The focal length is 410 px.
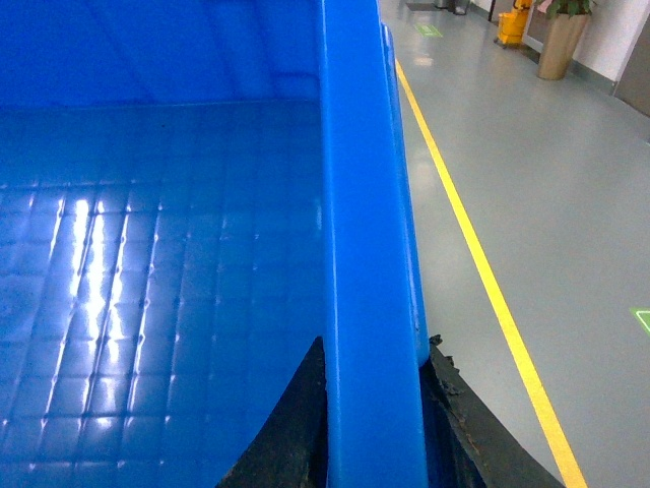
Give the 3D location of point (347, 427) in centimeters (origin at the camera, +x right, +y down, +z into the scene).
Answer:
(0.2, 2.8, 6.5)

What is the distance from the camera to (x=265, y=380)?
22.2 centimetres

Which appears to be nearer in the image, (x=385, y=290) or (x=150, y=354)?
(x=385, y=290)

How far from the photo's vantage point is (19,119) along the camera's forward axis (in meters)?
0.284

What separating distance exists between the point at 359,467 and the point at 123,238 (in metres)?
0.235

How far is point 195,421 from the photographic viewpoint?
21.0cm

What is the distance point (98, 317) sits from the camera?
235mm

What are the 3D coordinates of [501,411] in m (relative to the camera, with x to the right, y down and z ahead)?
(0.491, 0.466, 1.184)

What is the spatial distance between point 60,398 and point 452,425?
0.233 m

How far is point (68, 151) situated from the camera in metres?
0.276

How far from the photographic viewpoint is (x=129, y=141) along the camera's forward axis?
0.905 ft

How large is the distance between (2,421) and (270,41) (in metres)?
0.259

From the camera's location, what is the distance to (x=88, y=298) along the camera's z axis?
23.9cm

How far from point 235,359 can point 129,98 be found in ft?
0.636

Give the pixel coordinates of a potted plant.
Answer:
(561, 42)

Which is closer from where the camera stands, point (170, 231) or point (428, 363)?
point (428, 363)

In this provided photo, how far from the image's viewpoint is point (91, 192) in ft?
0.866

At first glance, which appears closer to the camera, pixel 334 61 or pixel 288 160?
pixel 334 61
